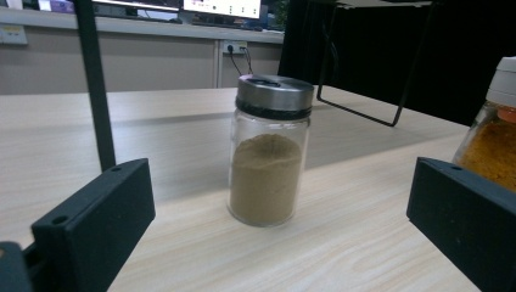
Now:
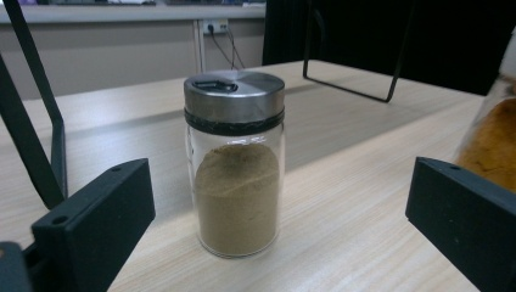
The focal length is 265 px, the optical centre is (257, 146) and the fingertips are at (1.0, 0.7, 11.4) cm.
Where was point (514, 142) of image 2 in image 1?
[496, 158]
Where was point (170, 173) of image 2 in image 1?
[201, 162]
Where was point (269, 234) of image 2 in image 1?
[288, 209]
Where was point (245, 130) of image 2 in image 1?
[284, 116]
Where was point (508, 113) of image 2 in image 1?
[492, 134]
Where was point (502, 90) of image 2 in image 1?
[487, 114]
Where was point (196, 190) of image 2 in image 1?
[234, 164]
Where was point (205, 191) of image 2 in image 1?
[242, 165]
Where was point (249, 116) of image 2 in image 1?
[288, 105]
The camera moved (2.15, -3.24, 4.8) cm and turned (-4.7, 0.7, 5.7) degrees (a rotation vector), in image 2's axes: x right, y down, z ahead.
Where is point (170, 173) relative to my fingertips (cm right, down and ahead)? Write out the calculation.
Match in image 1: (201, 162)
Lens distortion: small
Without the rotation = (201, 162) rotated by (4.7, -0.7, -5.7) degrees = (199, 146)
Shift in x = 199 - 170 = 29 px
Pixels from centre = 199 - 257 = -58 px
Depth = (focal length * move right - pixels from centre * move ahead) / shift = (265 * 2.15 - (-58) * 4.8) / 29 = (569.75 - (-278.4)) / 29 = 848.15 / 29 = 29.2 cm
Right of the camera = (x - centre x) * depth / focal length = (170 - 257) * 29.2 / 265 = -9.6 cm
Down from the camera = (y - centre y) * depth / focal length = (173 - 146) * 29.2 / 265 = 3.0 cm
Offset = (right, down, depth) - fingertips = (-9.6, 3.0, 29.2) - (1.0, 0.7, 11.4) = (-10.6, 2.3, 17.8) cm
Would closing now pinch that exact spot? no
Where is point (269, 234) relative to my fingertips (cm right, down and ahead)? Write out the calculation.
Match in image 1: (288, 209)
Lens distortion: small
Without the rotation = (288, 209) rotated by (4.7, -0.7, -5.7) degrees = (289, 183)
Shift in y = 183 - 234 = -51 px
Pixels from centre = 183 - 146 = 37 px
Depth = (focal length * move down - pixels from centre * move ahead) / shift = (265 * (-3.24) - 37 * 4.8) / (-51) = (-858.6 - 177.6) / (-51) = -1036.2 / (-51) = 20.3 cm
Right of the camera = (x - centre x) * depth / focal length = (269 - 257) * 20.3 / 265 = 0.9 cm
Down from the camera = (y - centre y) * depth / focal length = (234 - 146) * 20.3 / 265 = 6.7 cm
Offset = (right, down, depth) - fingertips = (0.9, 6.7, 20.3) - (1.0, 0.7, 11.4) = (-0.1, 6.0, 8.9) cm
Would closing now pinch that exact spot? no
